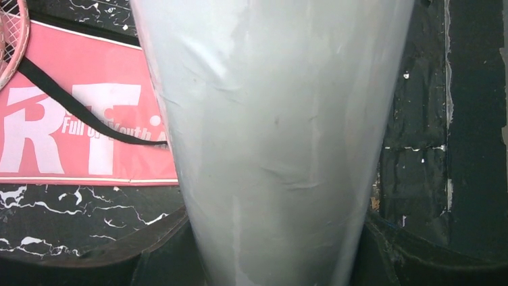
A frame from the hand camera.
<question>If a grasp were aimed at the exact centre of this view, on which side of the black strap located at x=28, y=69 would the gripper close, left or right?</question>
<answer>right</answer>
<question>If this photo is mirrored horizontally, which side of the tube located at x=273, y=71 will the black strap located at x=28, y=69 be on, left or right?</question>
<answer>right</answer>
